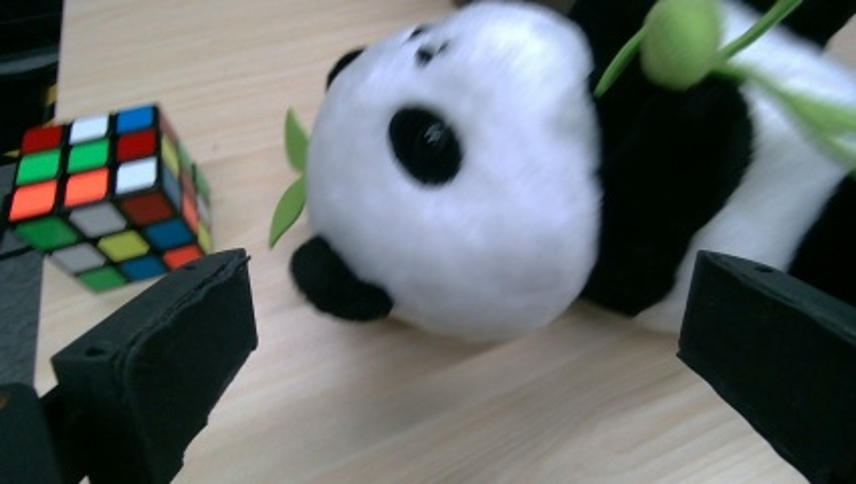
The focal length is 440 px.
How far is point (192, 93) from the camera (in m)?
0.294
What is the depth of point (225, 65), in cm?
31.3
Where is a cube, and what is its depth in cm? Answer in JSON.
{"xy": [112, 196], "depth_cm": 16.9}
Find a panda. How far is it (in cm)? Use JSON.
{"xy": [515, 196], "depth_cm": 12.8}
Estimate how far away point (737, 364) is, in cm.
7.2
